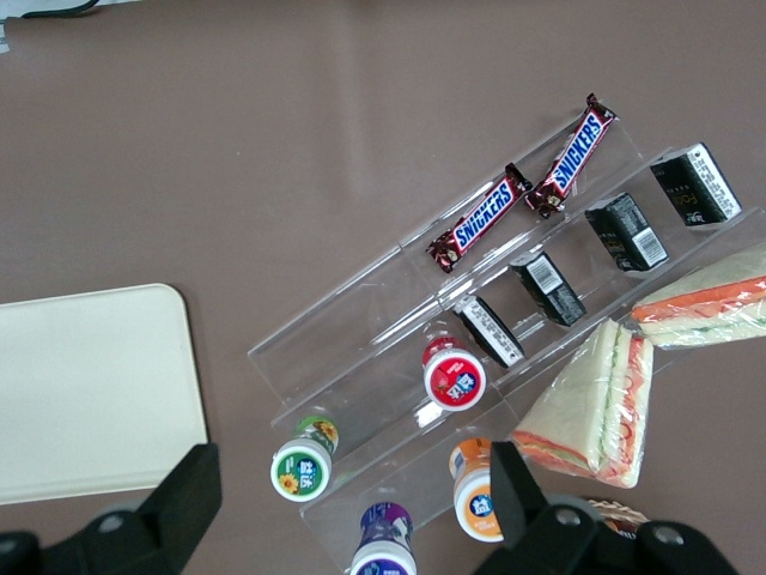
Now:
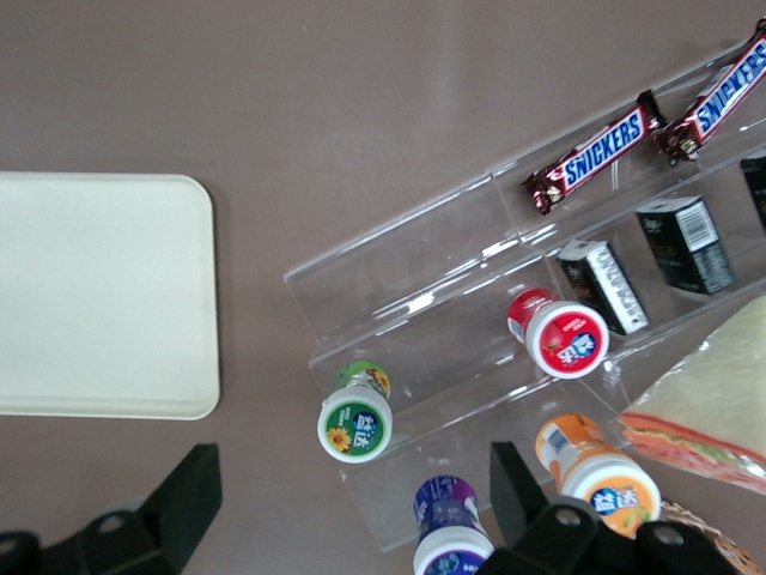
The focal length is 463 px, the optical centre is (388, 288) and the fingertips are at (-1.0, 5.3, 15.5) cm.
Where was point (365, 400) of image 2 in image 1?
[304, 449]
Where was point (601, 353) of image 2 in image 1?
[481, 387]
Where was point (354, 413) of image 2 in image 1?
[297, 461]
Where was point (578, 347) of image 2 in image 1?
[462, 385]
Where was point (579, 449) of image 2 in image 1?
[465, 467]
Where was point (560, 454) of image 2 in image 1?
[457, 472]
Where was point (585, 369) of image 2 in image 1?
[471, 401]
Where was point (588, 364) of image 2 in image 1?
[472, 397]
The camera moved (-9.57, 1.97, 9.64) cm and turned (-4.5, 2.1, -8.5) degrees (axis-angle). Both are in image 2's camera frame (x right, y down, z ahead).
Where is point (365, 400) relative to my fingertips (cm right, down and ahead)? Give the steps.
Same point in image 1: (304, 449)
Lens distortion: small
With the camera's turn undone = (304, 449) rotated by (4.5, -2.1, 8.5) degrees = (269, 395)
Parallax in x = 269 - 365 = -96 px
Pixels from centre = 269 - 388 = -119 px
Depth = (focal length × move right - pixels from centre × move ahead) / parallax = (463 × (-9.57) - (-119) × 9.64) / (-96) = (-4430.91 - (-1147.16)) / (-96) = -3283.75 / (-96) = 34.2 cm
Right of the camera = (x - centre x) × depth / focal length = (365 - 388) × 34.2 / 463 = -1.7 cm
Down from the camera = (y - centre y) × depth / focal length = (400 - 288) × 34.2 / 463 = 8.3 cm
Offset = (right, down, depth) - fingertips = (-1.7, 8.3, 34.2) - (-1.0, 5.3, 15.5) = (-0.7, 3.0, 18.7) cm
Would closing now pinch that exact spot? no
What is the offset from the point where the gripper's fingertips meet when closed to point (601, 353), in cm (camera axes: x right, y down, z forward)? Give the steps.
Same point in image 1: (481, 387)
Lens distortion: small
With the camera's turn undone = (481, 387) rotated by (4.5, -2.1, 8.5) degrees = (450, 360)
Parallax in x = 450 - 601 = -151 px
Pixels from centre = 450 - 388 = 62 px
Depth = (focal length × move right - pixels from centre × move ahead) / parallax = (463 × (-9.57) - 62 × 9.64) / (-151) = (-4430.91 - 597.68) / (-151) = -5028.59 / (-151) = 33.3 cm
Right of the camera ≈ 15.5 cm
Down from the camera ≈ 4.8 cm
Offset = (right, down, depth) - fingertips = (15.5, 4.8, 33.3) - (-1.0, 5.3, 15.5) = (16.5, -0.5, 17.8) cm
Would closing now pinch that exact spot? no
